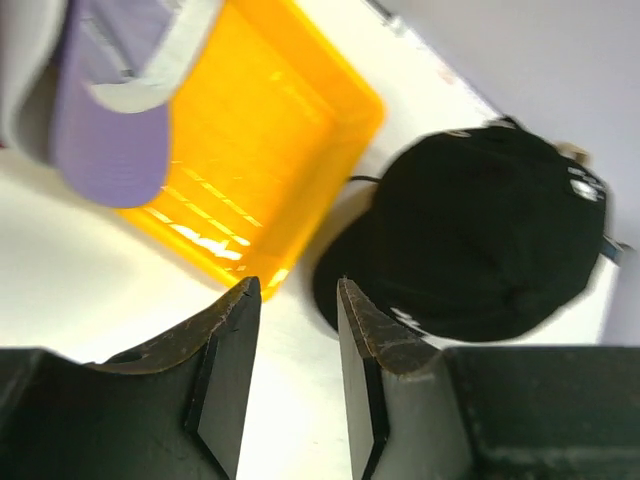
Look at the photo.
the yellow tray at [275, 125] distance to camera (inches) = 16.4
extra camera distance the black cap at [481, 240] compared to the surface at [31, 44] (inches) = 3.3
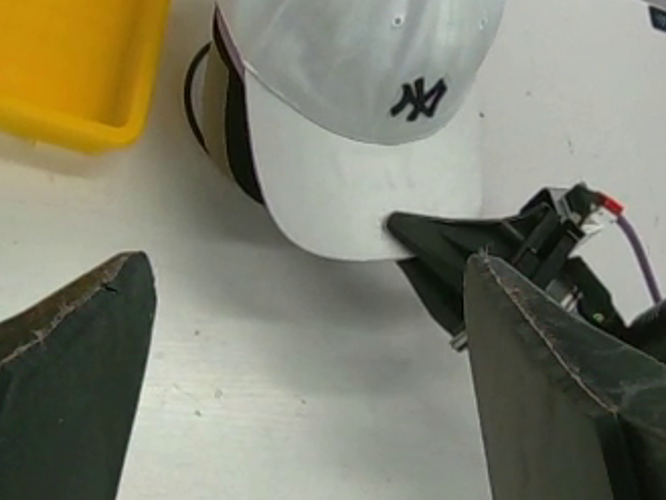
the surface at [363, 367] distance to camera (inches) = 24.9
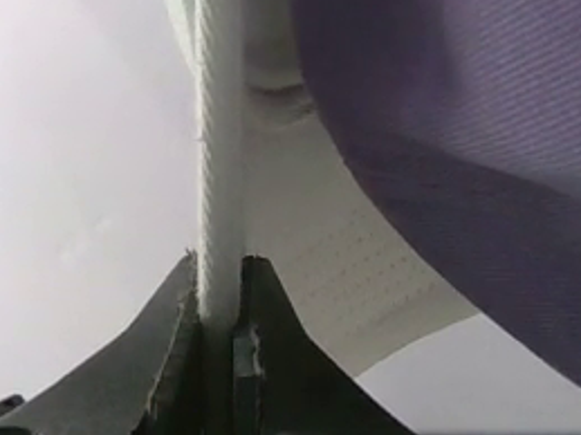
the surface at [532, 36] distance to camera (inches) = 3.5
